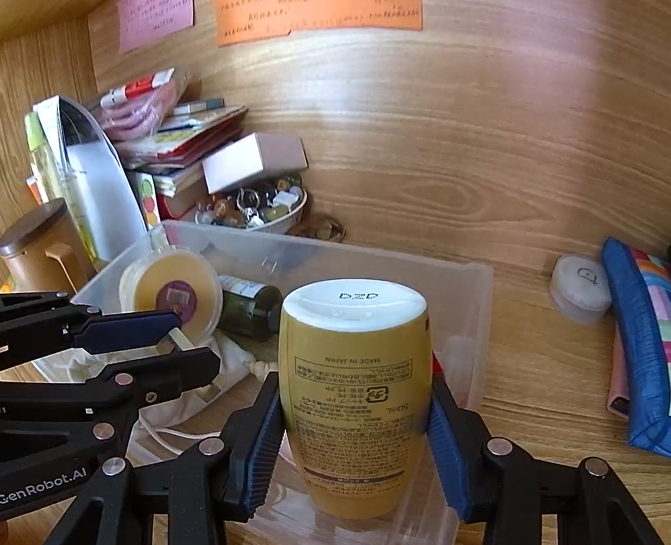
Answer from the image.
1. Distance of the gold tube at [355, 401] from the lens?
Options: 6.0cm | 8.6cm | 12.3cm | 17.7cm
8.6cm
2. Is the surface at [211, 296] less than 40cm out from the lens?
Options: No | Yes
Yes
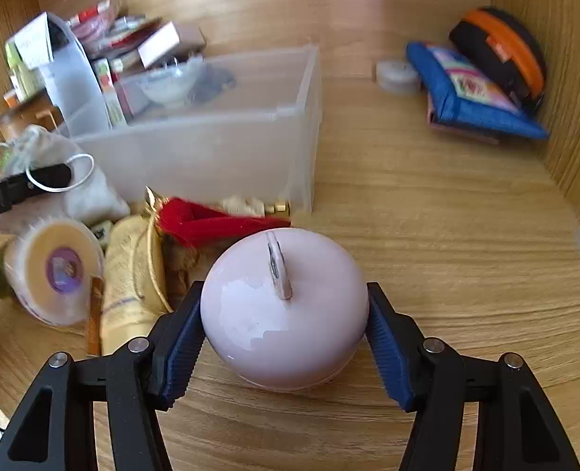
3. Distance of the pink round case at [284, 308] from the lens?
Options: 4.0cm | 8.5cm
8.5cm
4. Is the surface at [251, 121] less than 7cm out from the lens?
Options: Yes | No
No
